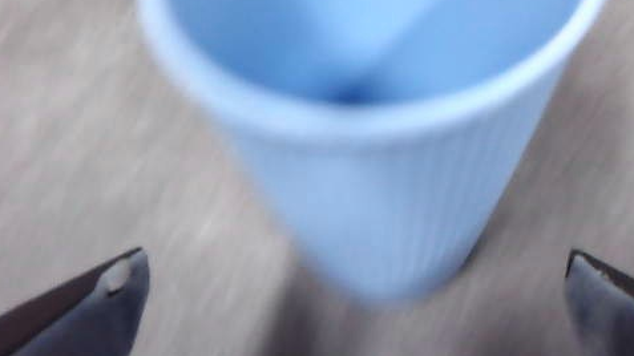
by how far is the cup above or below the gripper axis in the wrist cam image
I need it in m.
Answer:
up 0.051m
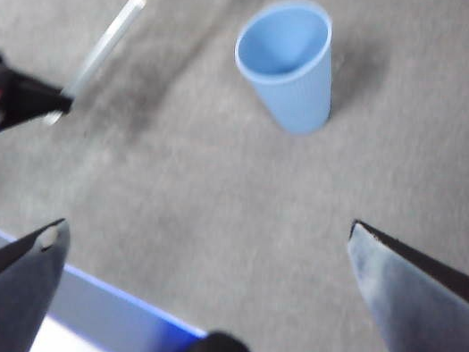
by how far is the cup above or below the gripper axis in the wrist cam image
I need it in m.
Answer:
up 0.020m
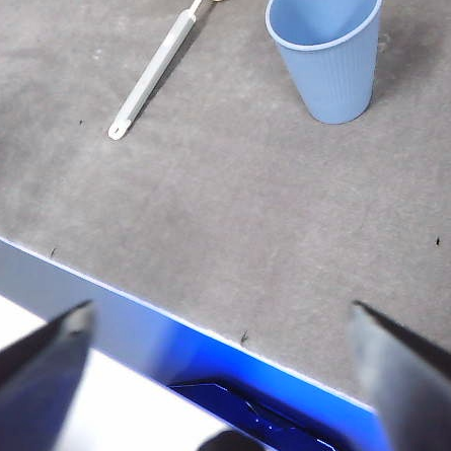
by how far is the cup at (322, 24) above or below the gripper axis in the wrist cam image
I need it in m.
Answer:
up 0.089m
